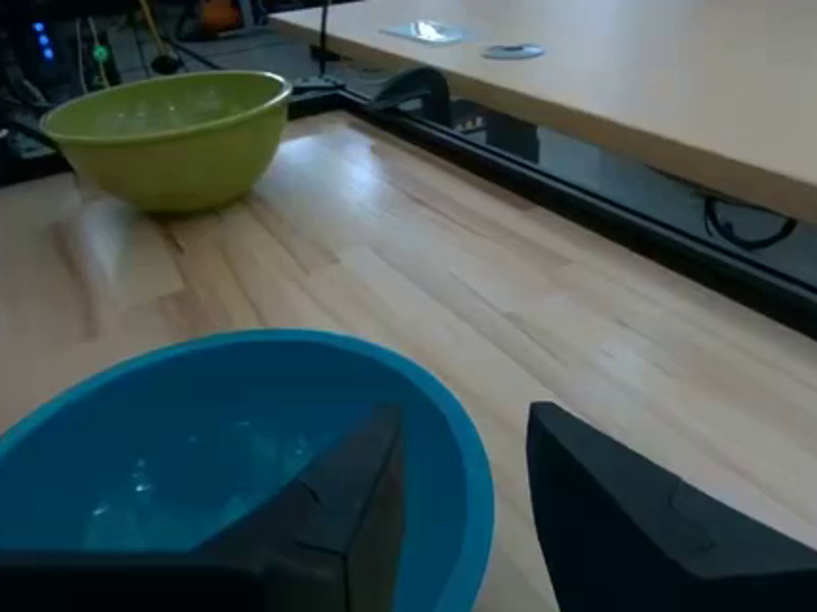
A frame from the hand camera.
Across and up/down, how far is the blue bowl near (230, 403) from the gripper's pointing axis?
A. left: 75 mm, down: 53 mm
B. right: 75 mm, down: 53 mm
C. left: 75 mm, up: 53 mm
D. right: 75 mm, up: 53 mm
A
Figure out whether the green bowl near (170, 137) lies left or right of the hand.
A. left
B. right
A
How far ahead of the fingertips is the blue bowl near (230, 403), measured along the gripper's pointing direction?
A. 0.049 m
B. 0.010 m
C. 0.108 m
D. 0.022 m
C
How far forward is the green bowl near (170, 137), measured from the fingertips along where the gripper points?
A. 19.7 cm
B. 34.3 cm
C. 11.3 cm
B
